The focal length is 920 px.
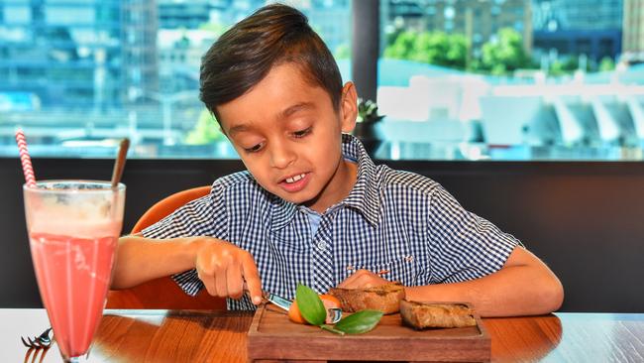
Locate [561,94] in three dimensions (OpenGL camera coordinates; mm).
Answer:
(999, 362, -3850)

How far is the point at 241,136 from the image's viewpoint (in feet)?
5.07

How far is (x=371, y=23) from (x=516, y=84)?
661 mm

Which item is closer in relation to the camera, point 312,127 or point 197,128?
point 312,127

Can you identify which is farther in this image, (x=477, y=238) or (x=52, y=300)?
(x=477, y=238)

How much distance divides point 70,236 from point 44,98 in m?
3.12

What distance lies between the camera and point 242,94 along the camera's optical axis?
60.7 inches

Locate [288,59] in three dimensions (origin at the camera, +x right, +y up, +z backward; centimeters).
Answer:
(-6, 21, -160)

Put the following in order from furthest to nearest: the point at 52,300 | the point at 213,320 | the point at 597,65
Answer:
the point at 597,65
the point at 213,320
the point at 52,300

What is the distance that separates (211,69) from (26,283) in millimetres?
2410

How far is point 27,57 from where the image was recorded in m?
3.95

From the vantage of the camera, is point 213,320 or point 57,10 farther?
point 57,10

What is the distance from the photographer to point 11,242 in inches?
145

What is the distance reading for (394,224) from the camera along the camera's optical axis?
5.98ft

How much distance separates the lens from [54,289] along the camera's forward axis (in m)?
1.01

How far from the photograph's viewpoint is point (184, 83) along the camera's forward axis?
395cm

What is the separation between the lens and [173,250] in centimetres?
158

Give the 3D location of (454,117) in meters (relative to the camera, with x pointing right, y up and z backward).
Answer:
(0.55, 0.27, -3.86)

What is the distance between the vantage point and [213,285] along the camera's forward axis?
144cm

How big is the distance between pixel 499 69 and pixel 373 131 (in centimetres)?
85

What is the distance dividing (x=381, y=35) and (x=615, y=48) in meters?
0.99

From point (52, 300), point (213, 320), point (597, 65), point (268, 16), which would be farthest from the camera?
point (597, 65)

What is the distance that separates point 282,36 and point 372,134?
66.5 inches
